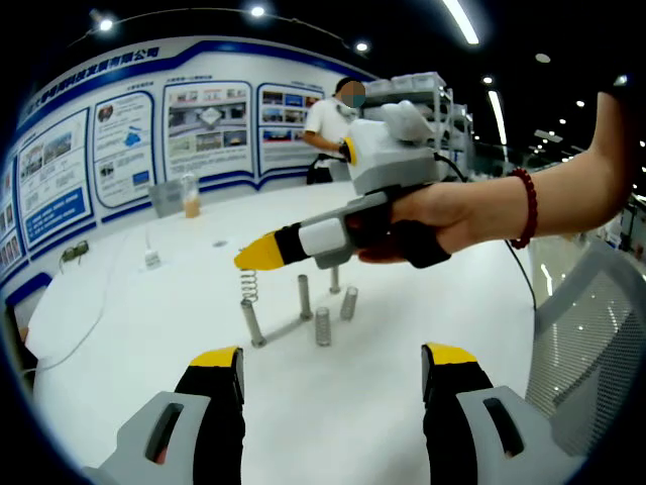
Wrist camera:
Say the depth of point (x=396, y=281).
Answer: 12.6 in
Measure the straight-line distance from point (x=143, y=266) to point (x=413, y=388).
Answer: 21.6 in
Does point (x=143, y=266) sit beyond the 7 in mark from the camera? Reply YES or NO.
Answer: YES
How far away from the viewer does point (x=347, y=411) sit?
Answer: 5.5 in
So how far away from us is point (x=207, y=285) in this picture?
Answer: 12.1 in
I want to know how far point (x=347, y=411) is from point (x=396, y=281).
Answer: 8.6 in
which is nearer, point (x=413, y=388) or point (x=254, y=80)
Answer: point (x=413, y=388)
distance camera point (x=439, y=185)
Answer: 5.7 in
